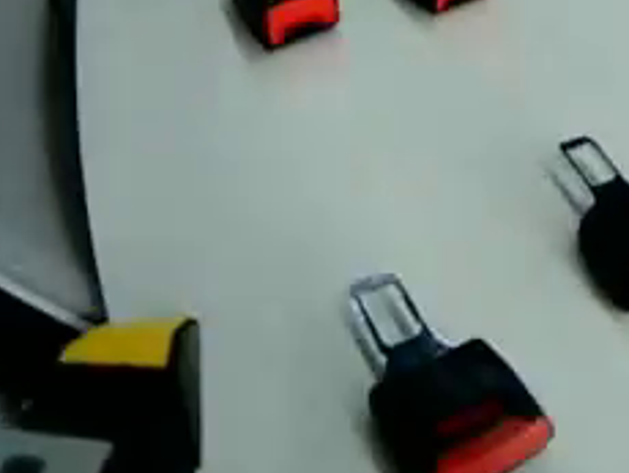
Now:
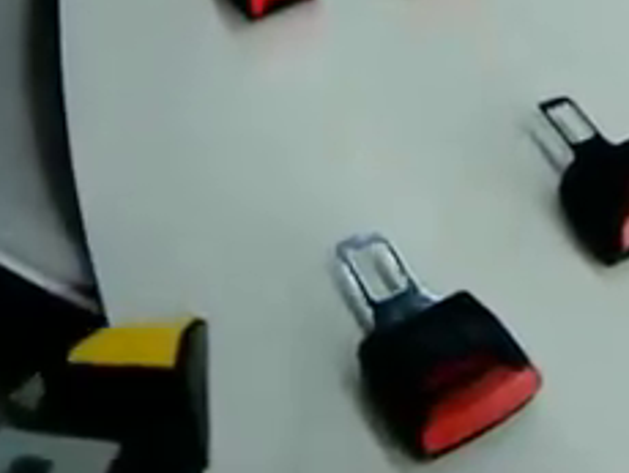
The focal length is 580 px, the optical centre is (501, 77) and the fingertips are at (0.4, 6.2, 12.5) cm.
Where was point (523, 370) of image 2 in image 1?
[536, 421]
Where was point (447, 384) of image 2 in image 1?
[457, 433]
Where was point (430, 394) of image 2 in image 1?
[440, 441]
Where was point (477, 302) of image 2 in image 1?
[491, 349]
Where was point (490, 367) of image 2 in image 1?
[502, 418]
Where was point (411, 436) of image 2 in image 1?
out of view
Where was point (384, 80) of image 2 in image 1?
[402, 116]
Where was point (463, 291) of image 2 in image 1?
[478, 338]
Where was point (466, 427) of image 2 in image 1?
out of view
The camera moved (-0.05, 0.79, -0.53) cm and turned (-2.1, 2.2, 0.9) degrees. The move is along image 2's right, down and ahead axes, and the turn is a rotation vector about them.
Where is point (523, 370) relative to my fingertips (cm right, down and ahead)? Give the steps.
Match in image 1: (536, 421)
Lens distortion: too large to triangulate
Depth by eye ≈ 17.3 cm
Right of the camera ≈ 0.7 cm
Down from the camera ≈ 9.6 cm
Offset = (right, down, depth) - fingertips = (0.7, 9.6, 17.3) - (0.4, 6.2, 12.5) = (0.3, 3.4, 4.8) cm
Between the fingers? no
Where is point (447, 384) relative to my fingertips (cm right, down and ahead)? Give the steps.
Match in image 1: (457, 433)
Lens distortion: too large to triangulate
Depth by eye ≈ 16.4 cm
Right of the camera ≈ -1.7 cm
Down from the camera ≈ 9.7 cm
Offset = (right, down, depth) - fingertips = (-1.7, 9.7, 16.4) - (0.4, 6.2, 12.5) = (-2.1, 3.5, 3.9) cm
Between the fingers? no
